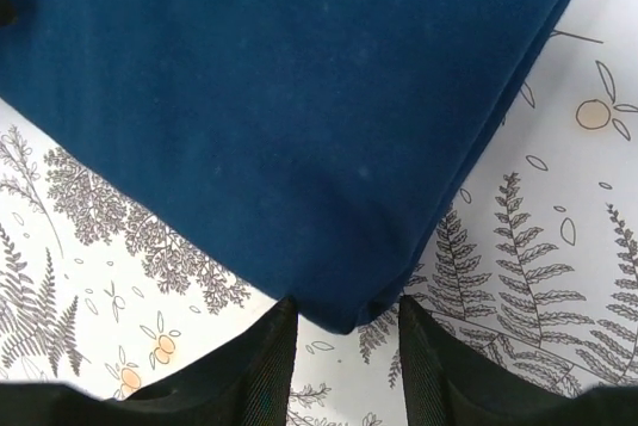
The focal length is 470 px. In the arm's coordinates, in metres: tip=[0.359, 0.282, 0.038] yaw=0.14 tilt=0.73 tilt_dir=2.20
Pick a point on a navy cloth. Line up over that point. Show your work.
Navy cloth: pixel (298, 107)
Going straight down, the gripper lands at: (351, 301)
Error right in the image ~ -0.018 m
Error up in the image ~ 0.061 m
Image right, in the arm's axes = (cos(yaw), sin(yaw)) = (cos(0.14), sin(0.14)) = (0.990, 0.140)
Image up, in the arm's axes = (-sin(yaw), cos(yaw)) = (-0.140, 0.990)
Move = error right * image right + error up * image up = -0.018 * (0.990, 0.140) + 0.061 * (-0.140, 0.990) = (-0.026, 0.058) m
New position = tip + move = (0.359, 0.282) + (-0.026, 0.058) = (0.333, 0.340) m
Length of the move = sqrt((-0.026)**2 + 0.058**2) = 0.064 m
Lined up before the move (within 0.02 m)? 0.064 >= 0.02, so no
